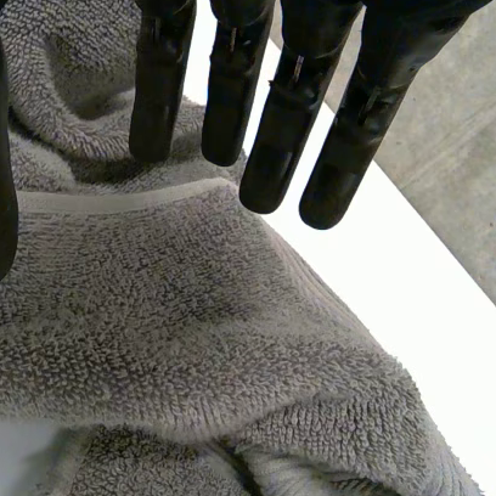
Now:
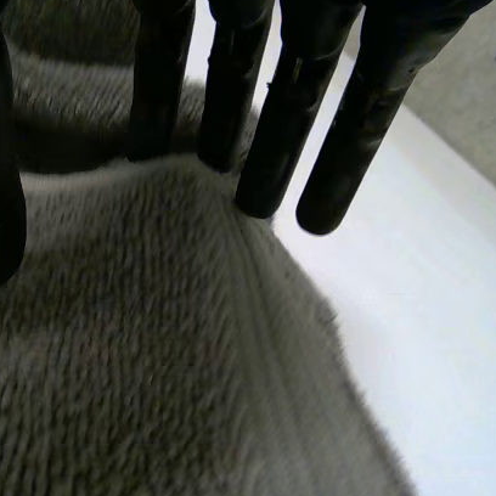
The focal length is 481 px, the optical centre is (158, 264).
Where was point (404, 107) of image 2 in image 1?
hidden
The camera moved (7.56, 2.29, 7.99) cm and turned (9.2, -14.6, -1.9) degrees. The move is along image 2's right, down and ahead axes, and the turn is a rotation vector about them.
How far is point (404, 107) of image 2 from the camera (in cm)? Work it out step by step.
Match in image 1: hidden, so can't triangulate
Depth by eye ≈ 62.5 cm
